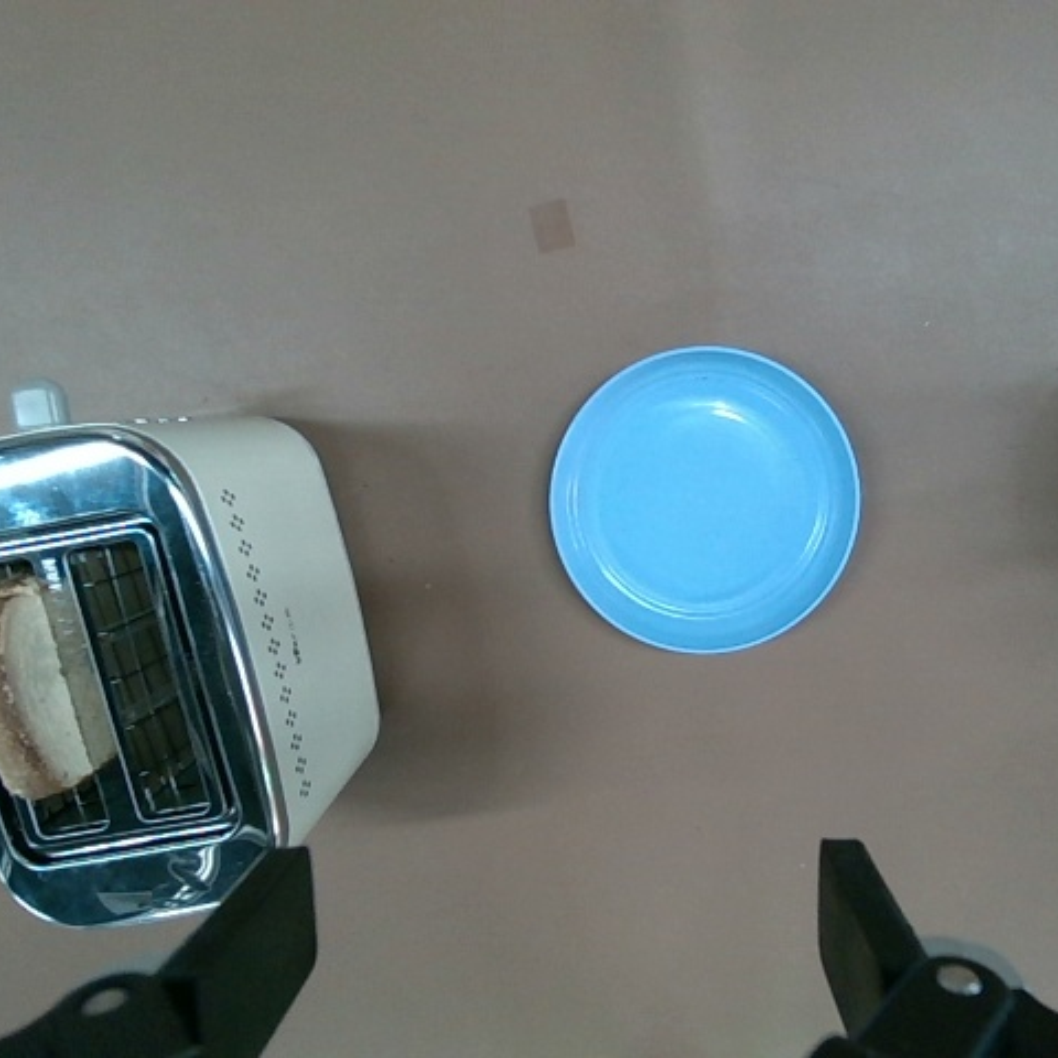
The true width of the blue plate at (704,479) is 20 centimeters.
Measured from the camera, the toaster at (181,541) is 40 centimeters away.
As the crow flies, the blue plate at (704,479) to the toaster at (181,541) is 31 centimeters.
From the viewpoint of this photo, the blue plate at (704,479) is 56 centimeters away.
